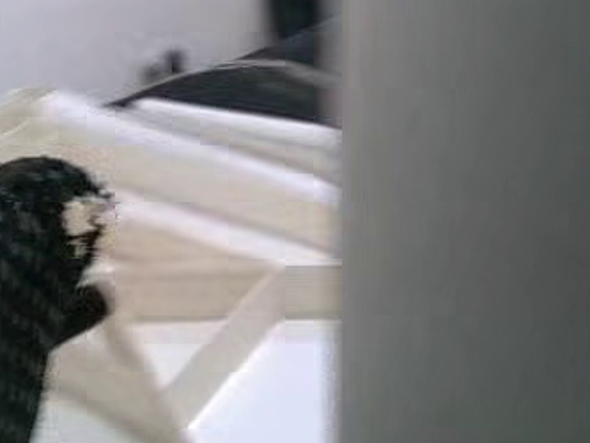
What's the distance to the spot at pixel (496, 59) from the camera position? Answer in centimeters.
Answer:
6.5 centimeters from the camera.
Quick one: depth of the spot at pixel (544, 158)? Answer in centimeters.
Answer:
Its depth is about 6.6 centimeters.
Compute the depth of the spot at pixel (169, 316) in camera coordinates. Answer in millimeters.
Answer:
Close to 401 millimeters.
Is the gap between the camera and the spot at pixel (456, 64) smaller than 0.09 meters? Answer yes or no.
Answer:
yes
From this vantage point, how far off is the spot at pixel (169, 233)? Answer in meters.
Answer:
0.476 meters or so.
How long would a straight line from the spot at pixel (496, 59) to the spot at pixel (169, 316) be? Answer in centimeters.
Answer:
Estimated: 35.4 centimeters.
